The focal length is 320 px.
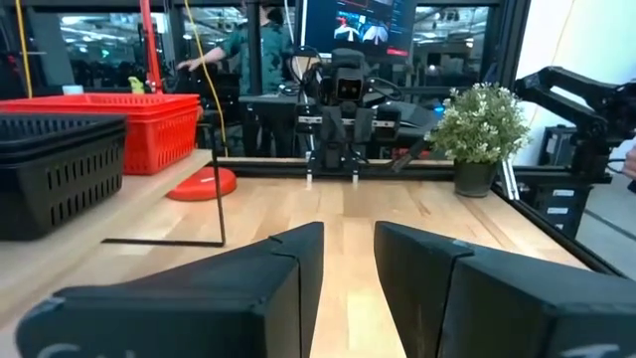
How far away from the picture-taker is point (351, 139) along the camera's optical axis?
1.879 ft

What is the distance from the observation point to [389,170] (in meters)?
0.75

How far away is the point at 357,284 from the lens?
0.37 m

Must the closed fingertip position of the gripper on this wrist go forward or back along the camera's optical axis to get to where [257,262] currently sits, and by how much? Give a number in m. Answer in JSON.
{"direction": "back", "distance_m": 0.047}

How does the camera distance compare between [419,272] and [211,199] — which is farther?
[211,199]

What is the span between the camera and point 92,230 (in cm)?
21.6

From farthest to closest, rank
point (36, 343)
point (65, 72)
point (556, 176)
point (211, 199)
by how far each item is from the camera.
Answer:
point (65, 72)
point (556, 176)
point (211, 199)
point (36, 343)

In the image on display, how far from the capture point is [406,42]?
1.12 m

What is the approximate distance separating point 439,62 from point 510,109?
216.4cm

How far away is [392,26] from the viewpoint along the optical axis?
1.08m

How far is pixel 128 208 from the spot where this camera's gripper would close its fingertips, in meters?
0.21

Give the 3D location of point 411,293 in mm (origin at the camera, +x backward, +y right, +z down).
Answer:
(-78, 22, 27)

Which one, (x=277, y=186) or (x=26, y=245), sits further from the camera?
(x=277, y=186)

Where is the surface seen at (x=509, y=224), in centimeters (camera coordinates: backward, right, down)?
(-54.3, 32.0, 7.1)

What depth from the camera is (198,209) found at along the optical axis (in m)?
0.56

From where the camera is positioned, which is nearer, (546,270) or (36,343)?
(36,343)

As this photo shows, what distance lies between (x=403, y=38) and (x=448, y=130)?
59.8 cm

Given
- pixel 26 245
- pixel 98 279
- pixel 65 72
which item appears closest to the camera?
pixel 26 245

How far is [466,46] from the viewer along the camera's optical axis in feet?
8.11

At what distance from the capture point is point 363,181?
714 millimetres

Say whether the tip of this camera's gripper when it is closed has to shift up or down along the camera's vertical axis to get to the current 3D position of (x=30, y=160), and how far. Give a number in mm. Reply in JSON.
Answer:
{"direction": "up", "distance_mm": 32}

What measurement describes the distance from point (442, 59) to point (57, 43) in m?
3.17

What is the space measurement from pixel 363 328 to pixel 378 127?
37.2 centimetres

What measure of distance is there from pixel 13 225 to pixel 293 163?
1.949 feet

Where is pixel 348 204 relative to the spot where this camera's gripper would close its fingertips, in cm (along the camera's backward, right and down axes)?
(-48.4, 4.1, 2.1)

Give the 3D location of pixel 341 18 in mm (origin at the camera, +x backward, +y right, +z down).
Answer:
(-986, 63, -505)

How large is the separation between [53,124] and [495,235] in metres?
0.57
